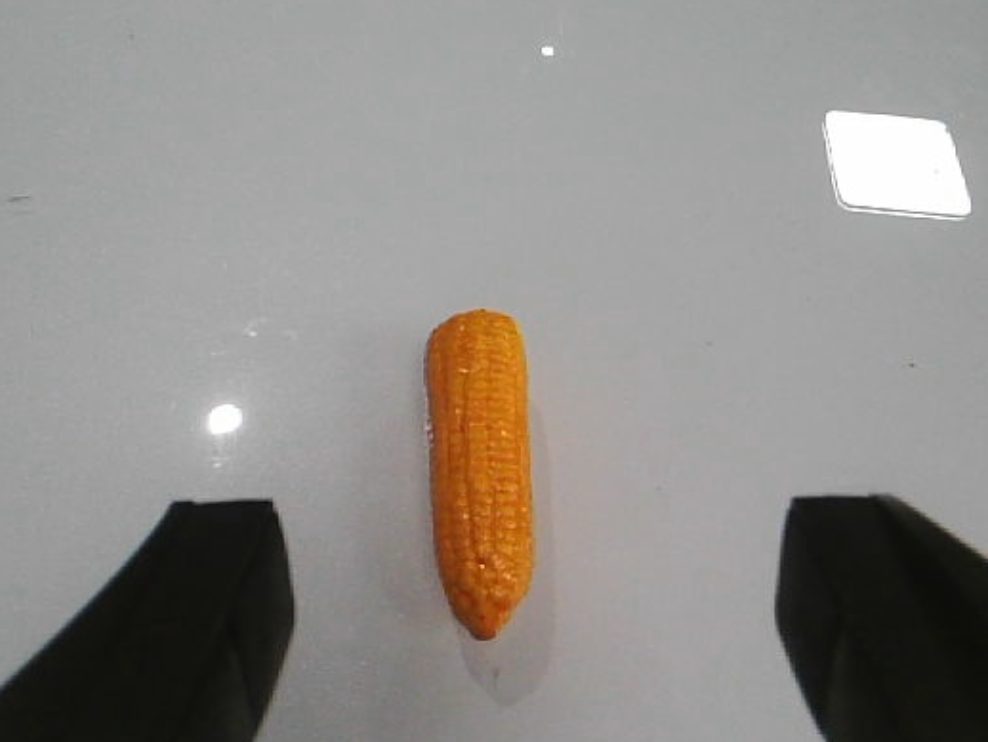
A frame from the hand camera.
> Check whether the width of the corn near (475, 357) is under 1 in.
No
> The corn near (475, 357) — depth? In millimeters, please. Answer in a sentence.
The corn near (475, 357) appears at a camera distance of 385 mm.
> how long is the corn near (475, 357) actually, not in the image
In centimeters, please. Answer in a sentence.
Taking its longest dimension, the corn near (475, 357) measures about 13.2 cm.
